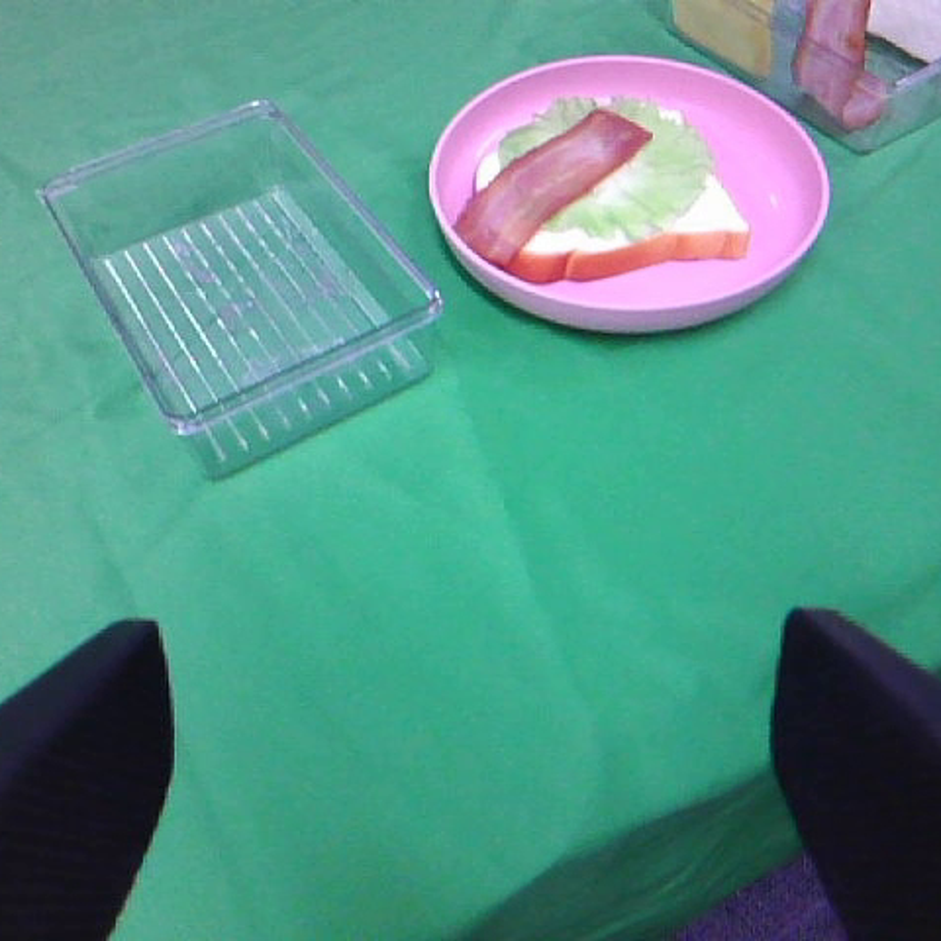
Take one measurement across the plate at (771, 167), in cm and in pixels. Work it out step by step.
Physical size ≈ 20.8 cm
Edge pixels: (430, 194), (828, 194)
Size in pixels = 828 − 430 = 398 px
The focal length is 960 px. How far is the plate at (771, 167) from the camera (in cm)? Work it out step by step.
Distance = focal length × physical size / size in pixels = 960 × 20.8 / 398 = 50.2 cm
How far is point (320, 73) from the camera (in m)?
0.640
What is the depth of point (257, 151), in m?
0.548
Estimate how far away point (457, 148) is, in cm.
54.9
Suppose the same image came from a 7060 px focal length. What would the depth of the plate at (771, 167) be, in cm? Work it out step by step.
Distance = focal length × physical size / size in pixels = 7060 × 20.8 / 398 = 369.0 cm
